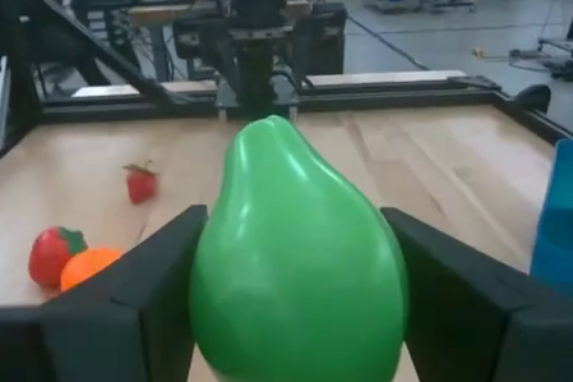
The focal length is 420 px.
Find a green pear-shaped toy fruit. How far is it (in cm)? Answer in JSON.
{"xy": [297, 291], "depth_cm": 7.3}
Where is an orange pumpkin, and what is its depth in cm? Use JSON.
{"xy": [88, 262], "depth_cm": 30.6}
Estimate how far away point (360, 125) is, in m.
0.597
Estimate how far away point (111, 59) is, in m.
0.616
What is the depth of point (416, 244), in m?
0.085
